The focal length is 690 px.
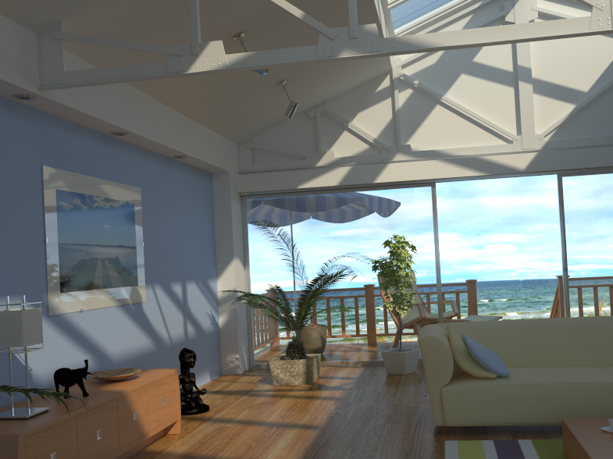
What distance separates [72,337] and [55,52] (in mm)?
1812

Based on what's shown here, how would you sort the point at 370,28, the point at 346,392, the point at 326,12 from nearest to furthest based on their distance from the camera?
the point at 370,28 → the point at 326,12 → the point at 346,392

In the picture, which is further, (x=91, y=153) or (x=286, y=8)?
(x=91, y=153)

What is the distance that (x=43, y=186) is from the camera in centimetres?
437

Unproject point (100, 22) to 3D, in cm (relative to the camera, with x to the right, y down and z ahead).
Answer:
(-123, -124, 423)

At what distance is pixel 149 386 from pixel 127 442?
43 centimetres

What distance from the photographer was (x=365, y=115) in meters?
7.72

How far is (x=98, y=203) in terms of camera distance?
199 inches

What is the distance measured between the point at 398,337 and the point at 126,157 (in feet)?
11.9

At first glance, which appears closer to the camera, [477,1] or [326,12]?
[326,12]

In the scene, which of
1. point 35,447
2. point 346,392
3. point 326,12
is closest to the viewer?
point 35,447

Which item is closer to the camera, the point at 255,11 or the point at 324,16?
the point at 255,11

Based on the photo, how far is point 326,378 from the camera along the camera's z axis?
6846 mm

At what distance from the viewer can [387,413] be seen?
5139mm

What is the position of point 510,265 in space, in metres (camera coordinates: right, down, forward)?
(4.06, 0.72, 13.68)

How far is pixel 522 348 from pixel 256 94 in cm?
339

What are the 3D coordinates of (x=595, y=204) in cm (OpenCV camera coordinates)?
(303, -27, 718)

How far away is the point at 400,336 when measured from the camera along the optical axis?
6945 mm

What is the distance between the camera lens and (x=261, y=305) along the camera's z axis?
723cm

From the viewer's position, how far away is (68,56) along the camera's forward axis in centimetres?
439

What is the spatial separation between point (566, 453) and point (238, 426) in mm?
2313

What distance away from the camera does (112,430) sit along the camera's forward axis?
12.9 feet

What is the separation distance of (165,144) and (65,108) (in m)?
1.50
